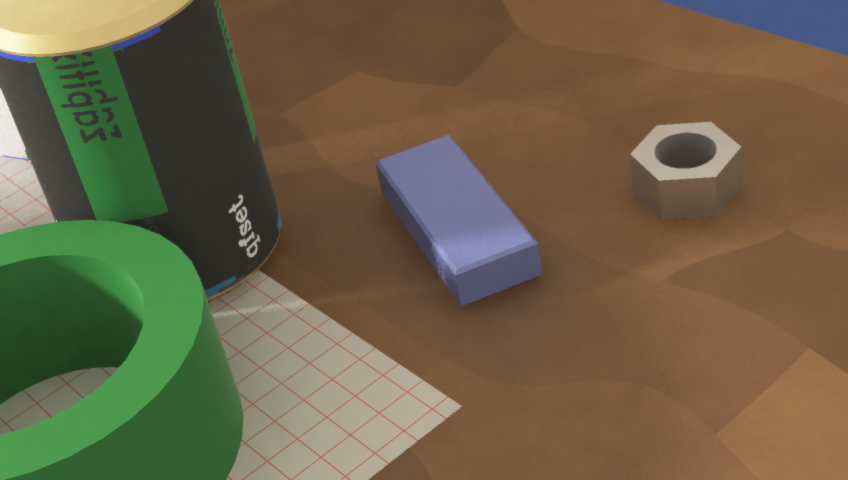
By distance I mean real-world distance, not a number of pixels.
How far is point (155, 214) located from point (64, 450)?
4.12 inches

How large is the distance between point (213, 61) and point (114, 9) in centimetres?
3.6

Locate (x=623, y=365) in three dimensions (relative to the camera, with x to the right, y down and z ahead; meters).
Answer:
(0.060, 0.038, 0.416)

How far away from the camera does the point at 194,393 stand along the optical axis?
38.2 cm

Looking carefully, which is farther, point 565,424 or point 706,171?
point 706,171

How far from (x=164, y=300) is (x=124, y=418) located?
4.7 centimetres

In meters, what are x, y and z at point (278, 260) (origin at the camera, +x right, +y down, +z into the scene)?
(-0.051, 0.007, 0.483)

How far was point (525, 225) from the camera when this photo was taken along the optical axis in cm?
47.6

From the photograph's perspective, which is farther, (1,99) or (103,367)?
(1,99)

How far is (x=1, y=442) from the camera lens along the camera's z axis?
1.186 ft

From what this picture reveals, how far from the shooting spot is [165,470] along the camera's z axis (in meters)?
0.378

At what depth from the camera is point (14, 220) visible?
52.8cm

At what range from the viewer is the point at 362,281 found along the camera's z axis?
46.6 cm

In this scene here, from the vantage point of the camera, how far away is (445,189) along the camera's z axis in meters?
0.473

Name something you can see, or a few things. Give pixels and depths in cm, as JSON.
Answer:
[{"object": "block", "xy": [458, 220], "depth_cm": 45.8}]

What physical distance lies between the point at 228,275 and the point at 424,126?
0.365 feet

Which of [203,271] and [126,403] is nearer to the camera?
[126,403]

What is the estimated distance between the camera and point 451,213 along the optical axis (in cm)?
46.2
